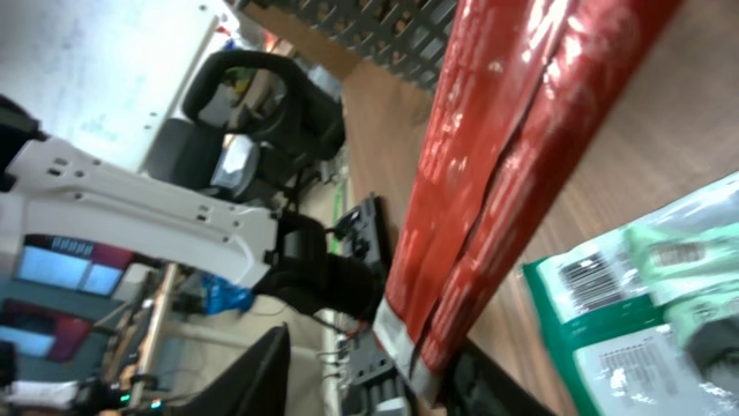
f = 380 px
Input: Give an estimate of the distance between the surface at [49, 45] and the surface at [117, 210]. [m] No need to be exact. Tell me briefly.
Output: I'd say 2.8 m.
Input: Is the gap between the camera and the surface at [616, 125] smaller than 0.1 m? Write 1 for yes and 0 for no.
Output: 0
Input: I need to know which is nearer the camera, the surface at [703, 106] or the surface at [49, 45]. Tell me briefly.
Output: The surface at [703, 106], by the look of it.
